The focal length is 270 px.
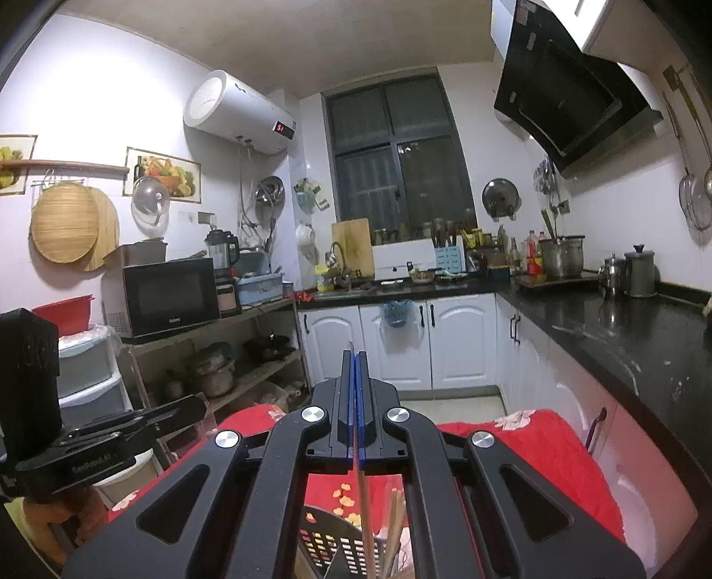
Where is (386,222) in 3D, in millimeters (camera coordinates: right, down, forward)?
(275, -584, 2218)

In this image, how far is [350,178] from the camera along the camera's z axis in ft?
7.622

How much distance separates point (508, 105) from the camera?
3.289 feet

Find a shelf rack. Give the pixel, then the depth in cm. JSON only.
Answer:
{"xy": [249, 356], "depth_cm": 164.2}

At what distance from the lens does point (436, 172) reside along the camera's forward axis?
2.011 metres

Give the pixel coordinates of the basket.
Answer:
[329, 548]

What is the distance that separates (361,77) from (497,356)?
2574 mm

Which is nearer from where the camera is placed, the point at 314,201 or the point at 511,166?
the point at 511,166

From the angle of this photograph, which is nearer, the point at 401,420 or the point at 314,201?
the point at 401,420

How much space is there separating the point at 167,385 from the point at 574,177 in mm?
2350

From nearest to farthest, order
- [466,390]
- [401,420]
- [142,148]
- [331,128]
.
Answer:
[401,420] < [142,148] < [466,390] < [331,128]

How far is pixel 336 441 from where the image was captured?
0.239ft

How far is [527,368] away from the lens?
85.4 centimetres

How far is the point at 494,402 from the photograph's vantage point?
140.4 centimetres

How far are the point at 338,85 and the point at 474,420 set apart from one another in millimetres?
2929

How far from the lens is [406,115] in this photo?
2.025m

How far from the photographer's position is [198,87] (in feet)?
3.865

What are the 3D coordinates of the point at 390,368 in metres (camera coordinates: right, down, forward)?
(0.232, 0.476, 1.663)

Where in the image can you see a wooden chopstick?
(364,503)

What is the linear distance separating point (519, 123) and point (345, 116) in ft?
5.560
